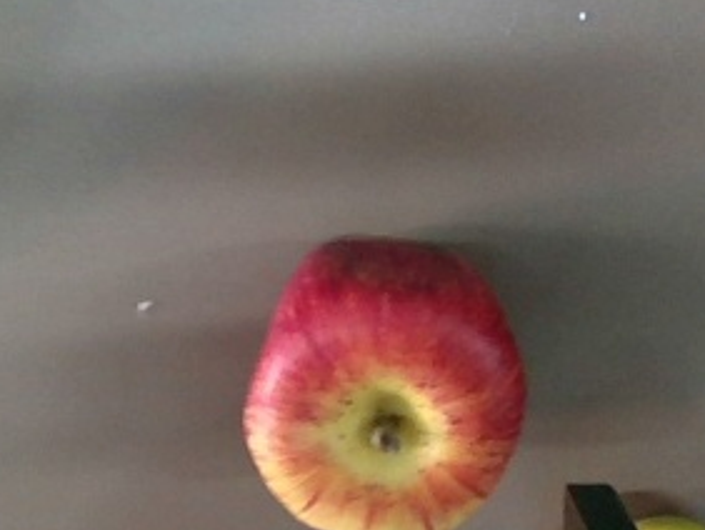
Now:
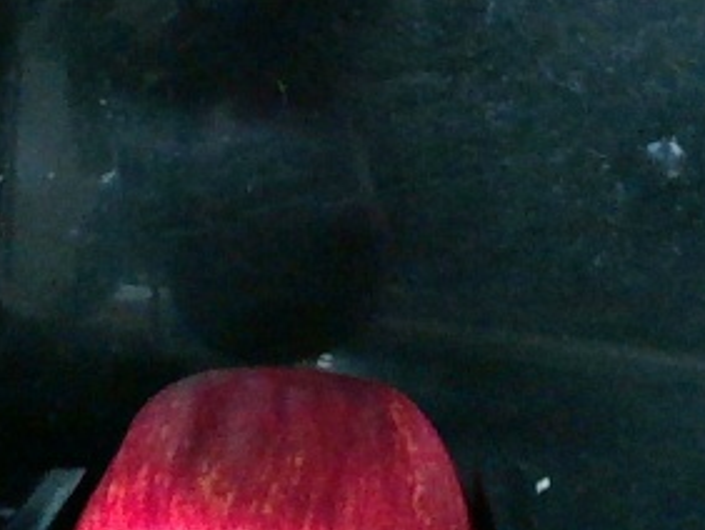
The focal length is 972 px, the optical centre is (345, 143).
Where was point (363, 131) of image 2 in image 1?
out of view
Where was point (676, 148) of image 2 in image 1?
out of view
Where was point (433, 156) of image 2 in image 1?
out of view
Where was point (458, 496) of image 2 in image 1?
on the gripper
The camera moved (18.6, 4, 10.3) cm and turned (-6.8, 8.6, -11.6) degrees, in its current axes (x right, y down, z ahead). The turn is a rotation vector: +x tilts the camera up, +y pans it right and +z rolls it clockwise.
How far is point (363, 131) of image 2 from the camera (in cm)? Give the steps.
In image 1: out of view, so can't triangulate
Depth ≈ 19.8 cm
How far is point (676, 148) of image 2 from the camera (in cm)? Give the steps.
In image 1: out of view, so can't triangulate
Depth ≈ 20.5 cm
